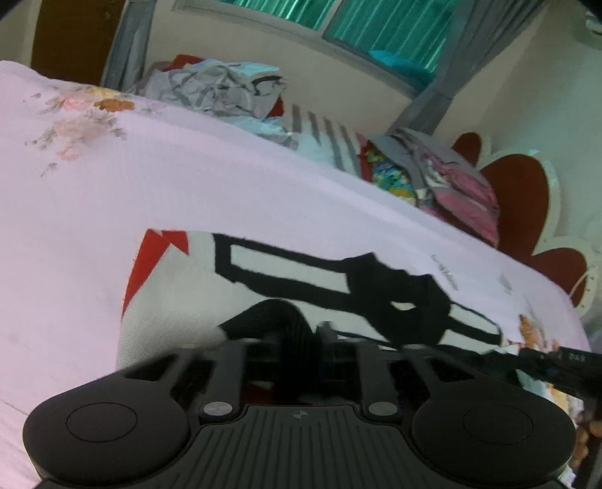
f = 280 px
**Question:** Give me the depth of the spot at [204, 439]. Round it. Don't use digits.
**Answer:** Five centimetres.

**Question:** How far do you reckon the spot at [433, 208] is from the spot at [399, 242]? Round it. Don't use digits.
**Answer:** Sixty-six centimetres.

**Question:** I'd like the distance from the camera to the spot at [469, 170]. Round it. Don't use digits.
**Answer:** One hundred two centimetres.

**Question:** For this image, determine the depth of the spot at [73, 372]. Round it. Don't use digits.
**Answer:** Eleven centimetres.

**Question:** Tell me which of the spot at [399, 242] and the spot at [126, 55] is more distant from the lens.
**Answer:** The spot at [126, 55].

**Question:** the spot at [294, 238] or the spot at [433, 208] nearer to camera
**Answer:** The spot at [294, 238].

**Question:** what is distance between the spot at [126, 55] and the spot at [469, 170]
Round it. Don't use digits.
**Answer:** One hundred eighty-six centimetres.

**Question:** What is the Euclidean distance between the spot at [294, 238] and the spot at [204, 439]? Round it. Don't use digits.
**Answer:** Twenty-two centimetres.

